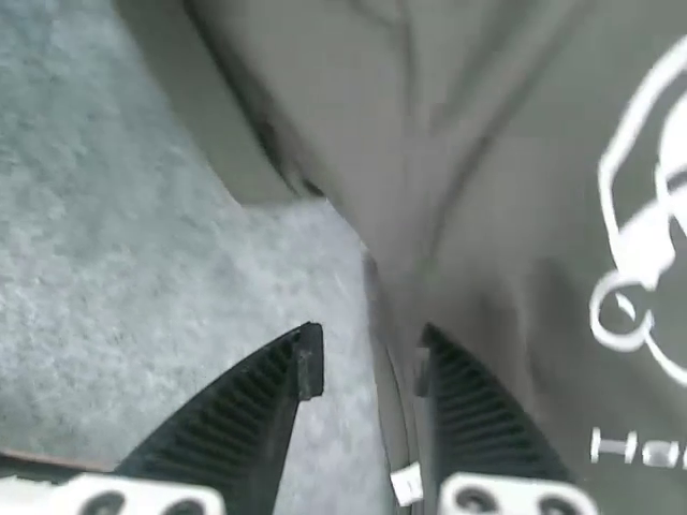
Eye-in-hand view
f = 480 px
depth to the grey felt table cover at 107,214: 17.1 centimetres.
depth order pixel 155,468 vs pixel 223,386 - farther: Pixel 223,386.
true distance pixel 326,368 to the grey felt table cover at 107,214: 10.1 centimetres.
